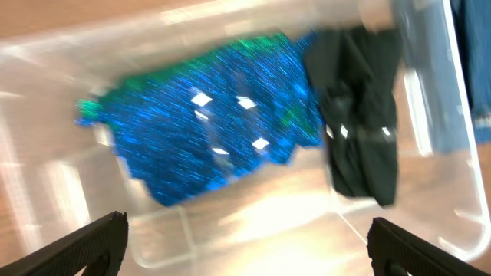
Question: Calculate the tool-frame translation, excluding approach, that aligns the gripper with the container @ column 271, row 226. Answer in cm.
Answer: 3.5 right, 19.1 down

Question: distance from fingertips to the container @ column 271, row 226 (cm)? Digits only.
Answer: 27.1

